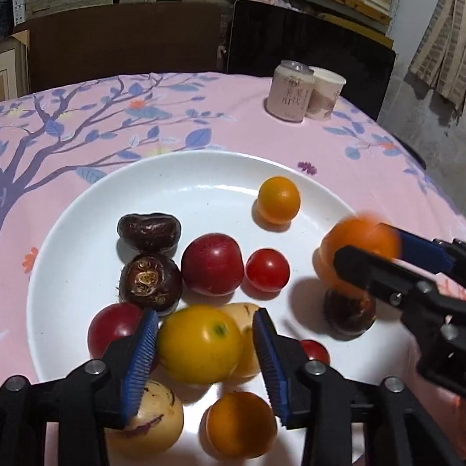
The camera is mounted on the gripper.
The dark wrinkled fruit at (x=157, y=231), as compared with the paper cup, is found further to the left in the image.
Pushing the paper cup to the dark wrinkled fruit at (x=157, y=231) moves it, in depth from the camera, closer
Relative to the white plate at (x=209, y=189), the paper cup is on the right in the image.
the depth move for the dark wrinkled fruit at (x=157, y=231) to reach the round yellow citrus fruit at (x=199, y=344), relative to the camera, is closer
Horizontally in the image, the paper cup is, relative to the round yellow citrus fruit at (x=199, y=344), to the right.
